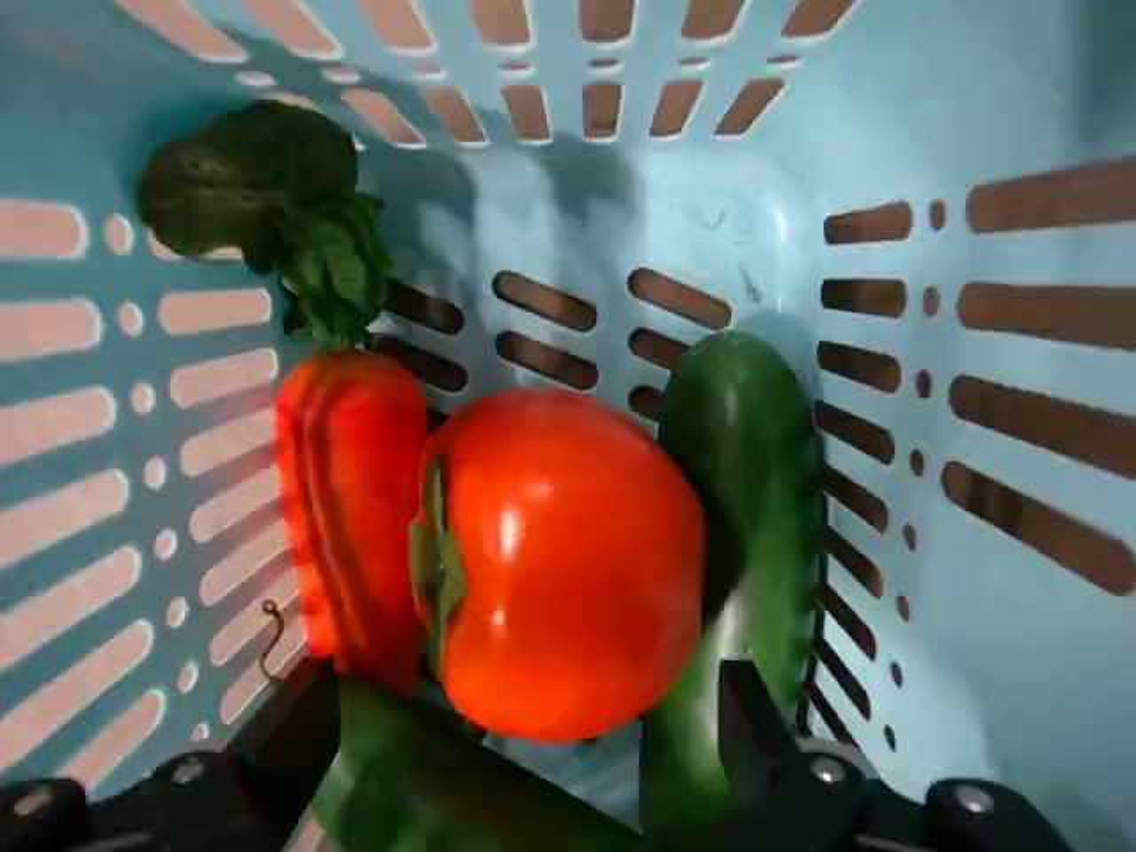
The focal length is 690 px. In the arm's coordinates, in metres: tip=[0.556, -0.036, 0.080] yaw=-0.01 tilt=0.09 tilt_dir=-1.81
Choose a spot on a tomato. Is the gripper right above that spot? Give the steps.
Tomato: pixel (565, 560)
Going straight down, the gripper lands at: (532, 669)
Gap right in the image ≈ 0.008 m
Gap up in the image ≈ 0.028 m
Image right, in the arm's axes = (cos(yaw), sin(yaw)) = (cos(-0.01), sin(-0.01)) = (1.000, -0.010)
Image up, in the arm's axes = (-sin(yaw), cos(yaw)) = (0.010, 1.000)
Move = gap right × image right + gap up × image up = 0.008 × (1.000, -0.010) + 0.028 × (0.010, 1.000) = (0.008, 0.028) m
New position = tip + move = (0.556, -0.036) + (0.008, 0.028) = (0.564, -0.008) m
Length of the move = √(0.008² + 0.028²) = 0.029 m
Lined up (within 0.02 m)? 0.029 ≥ 0.02, so no
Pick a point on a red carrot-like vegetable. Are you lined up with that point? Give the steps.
Red carrot-like vegetable: pixel (350, 515)
Going straight down, the gripper lands at: (532, 669)
Gap right in the image ≈ -0.052 m
Gap up in the image ≈ 0.024 m
Image right, in the arm's axes = (cos(yaw), sin(yaw)) = (cos(-0.01), sin(-0.01)) = (1.000, -0.010)
Image up, in the arm's axes = (-sin(yaw), cos(yaw)) = (0.010, 1.000)
Move = gap right × image right + gap up × image up = -0.052 × (1.000, -0.010) + 0.024 × (0.010, 1.000) = (-0.052, 0.025) m
New position = tip + move = (0.556, -0.036) + (-0.052, 0.025) = (0.504, -0.011) m
Length of the move = √((-0.052)² + 0.025²) = 0.058 m
Lined up (within 0.02 m)? 0.058 ≥ 0.02, so no
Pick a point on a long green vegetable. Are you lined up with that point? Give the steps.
Long green vegetable: pixel (742, 531)
Going straight down, the gripper lands at: (532, 669)
Gap right in the image ≈ 0.054 m
Gap up in the image ≈ 0.022 m
Image right, in the arm's axes = (cos(yaw), sin(yaw)) = (cos(-0.01), sin(-0.01)) = (1.000, -0.010)
Image up, in the arm's axes = (-sin(yaw), cos(yaw)) = (0.010, 1.000)
Move = gap right × image right + gap up × image up = 0.054 × (1.000, -0.010) + 0.022 × (0.010, 1.000) = (0.054, 0.021) m
New position = tip + move = (0.556, -0.036) + (0.054, 0.021) = (0.610, -0.015) m
Length of the move = √(0.054² + 0.021²) = 0.058 m
Lined up (within 0.02 m)? 0.058 ≥ 0.02, so no
